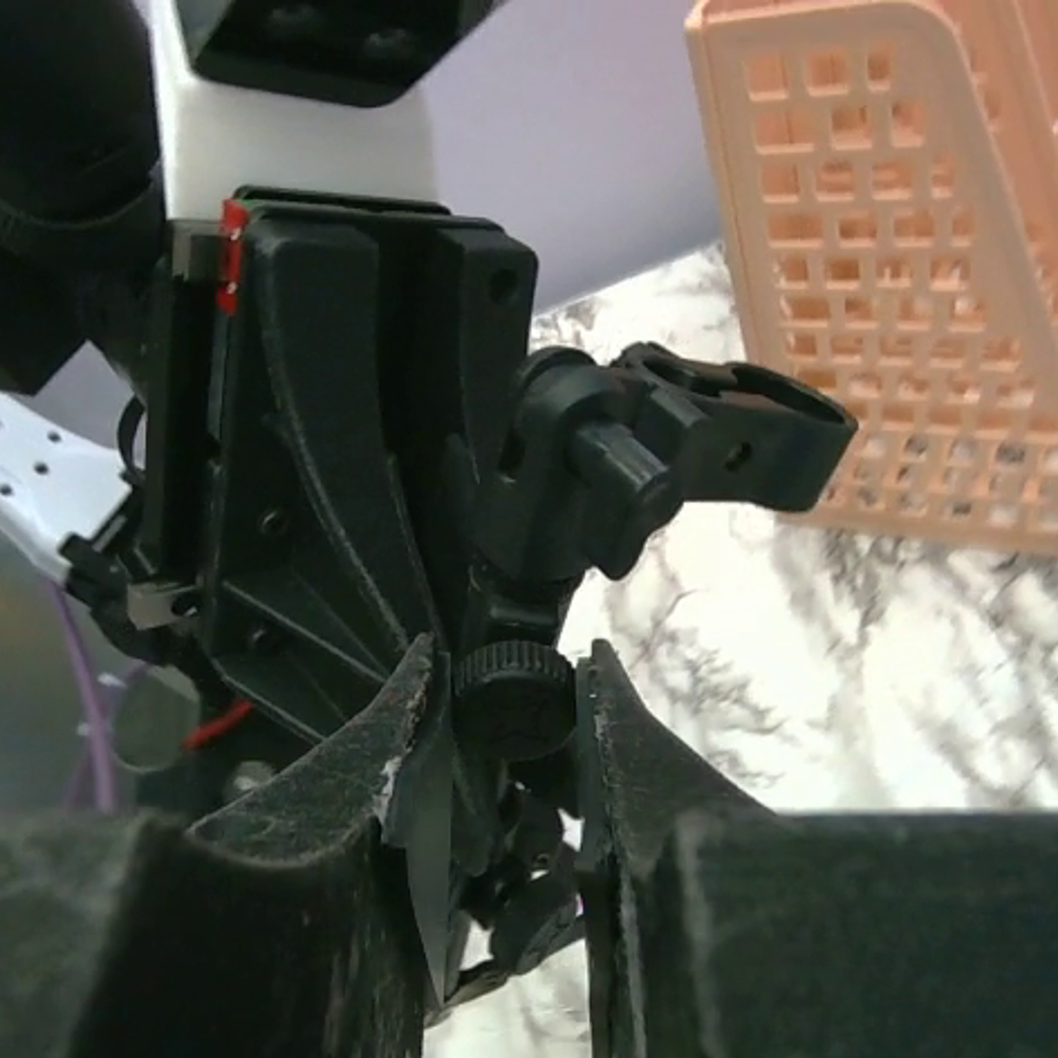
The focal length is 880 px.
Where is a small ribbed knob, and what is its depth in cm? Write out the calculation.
Position in the image: (514, 680)
Edge pixels: (513, 639), (513, 763)
Apparent size = 763 − 639 = 124 px
Actual size ≈ 2.1 cm
Depth = focal length × actual size / apparent size = 880 × 2.1 / 124 = 14.9 cm
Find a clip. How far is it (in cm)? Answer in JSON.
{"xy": [713, 431], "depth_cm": 14.6}
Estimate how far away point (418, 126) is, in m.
0.17
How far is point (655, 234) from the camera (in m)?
0.72
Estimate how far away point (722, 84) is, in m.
0.31
